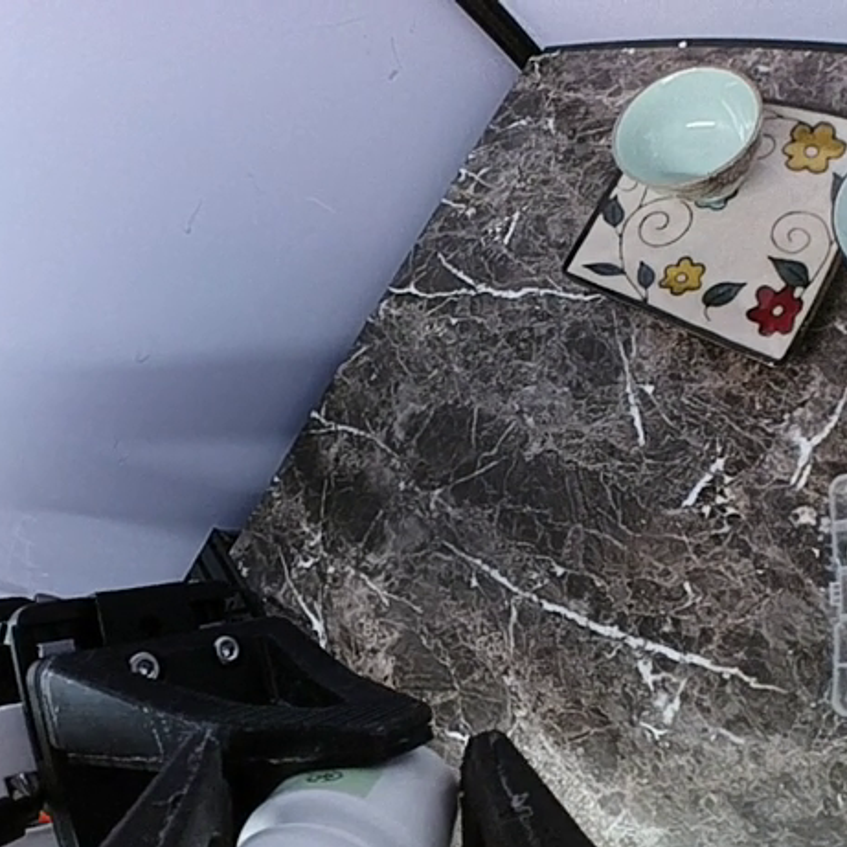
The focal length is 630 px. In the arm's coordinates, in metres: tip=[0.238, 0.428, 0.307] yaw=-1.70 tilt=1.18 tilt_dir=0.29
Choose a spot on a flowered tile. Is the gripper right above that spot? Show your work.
Flowered tile: at (739, 271)
Spot straight below the gripper: (346, 762)
Offset right in the image ≈ 0.091 m
Offset up in the image ≈ 0.283 m
Image right, in the arm's axes = (cos(yaw), sin(yaw)) = (cos(-1.70), sin(-1.70)) = (-0.129, -0.992)
Image up, in the arm's axes = (-sin(yaw), cos(yaw)) = (0.992, -0.129)
Move = offset right × image right + offset up × image up = 0.091 × (-0.129, -0.992) + 0.283 × (0.992, -0.129) = (0.269, -0.127) m
Goal = tip + move = (0.238, 0.428) + (0.269, -0.127) = (0.507, 0.301) m
Length of the move = √(0.269² + (-0.127)²) = 0.297 m
Lined up (within 0.02 m)? 0.297 ≥ 0.02, so no
